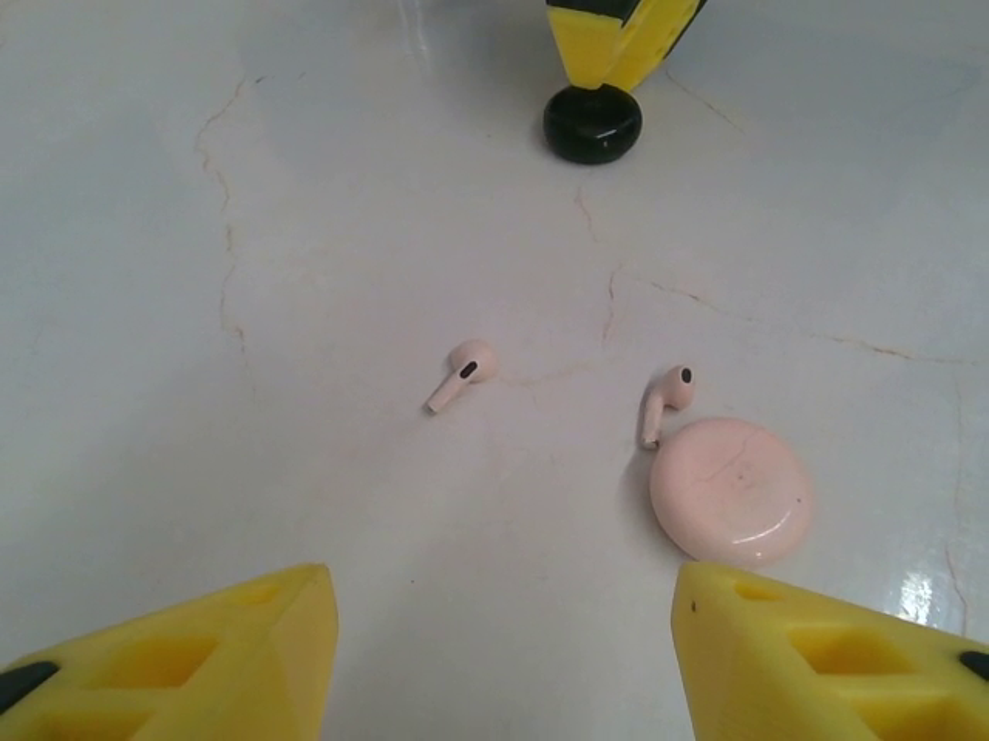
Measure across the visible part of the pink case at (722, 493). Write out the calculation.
Actual span ≈ 5.0 cm
Edge pixels: (649, 493), (812, 493)
Apparent span = 812 - 649 = 163 px
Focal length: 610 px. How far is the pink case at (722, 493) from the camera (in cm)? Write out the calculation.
Distance from the camera = focal length × actual span / apparent span = 610 × 5.0 / 163 = 18.7 cm
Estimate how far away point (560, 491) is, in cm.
20.7
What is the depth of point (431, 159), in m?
0.308
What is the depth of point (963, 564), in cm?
19.0
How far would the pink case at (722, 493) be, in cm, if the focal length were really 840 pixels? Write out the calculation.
Distance from the camera = focal length × actual span / apparent span = 840 × 5.0 / 163 = 25.8 cm
